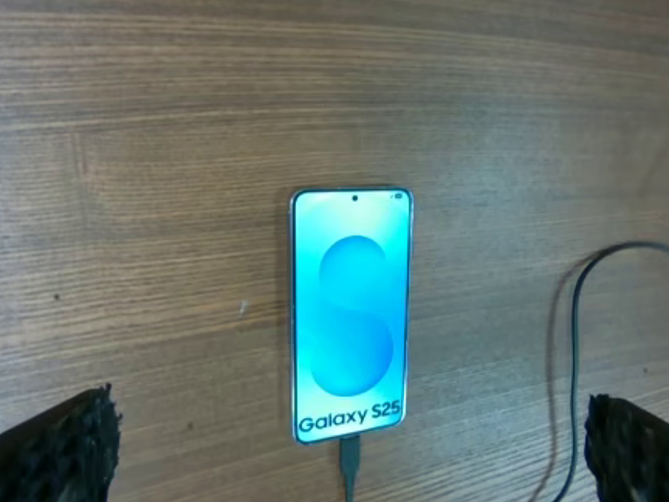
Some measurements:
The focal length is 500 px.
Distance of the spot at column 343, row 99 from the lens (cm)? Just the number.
26.7
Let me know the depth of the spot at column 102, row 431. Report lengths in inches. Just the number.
3.7
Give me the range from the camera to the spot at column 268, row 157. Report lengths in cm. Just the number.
25.9
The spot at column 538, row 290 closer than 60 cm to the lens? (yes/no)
yes
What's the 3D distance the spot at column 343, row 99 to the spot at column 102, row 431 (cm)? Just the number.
21.2
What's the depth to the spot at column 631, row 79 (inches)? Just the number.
13.2
